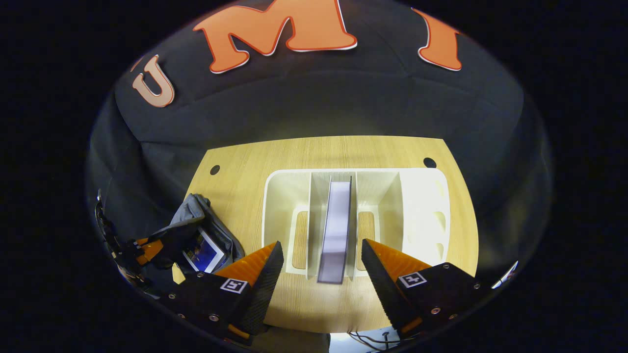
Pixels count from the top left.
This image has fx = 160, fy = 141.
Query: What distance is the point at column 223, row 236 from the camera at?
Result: 40.5 cm.
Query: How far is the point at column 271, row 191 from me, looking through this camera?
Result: 29.6 cm.
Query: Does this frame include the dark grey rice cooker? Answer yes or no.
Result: No.
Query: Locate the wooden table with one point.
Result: column 245, row 167
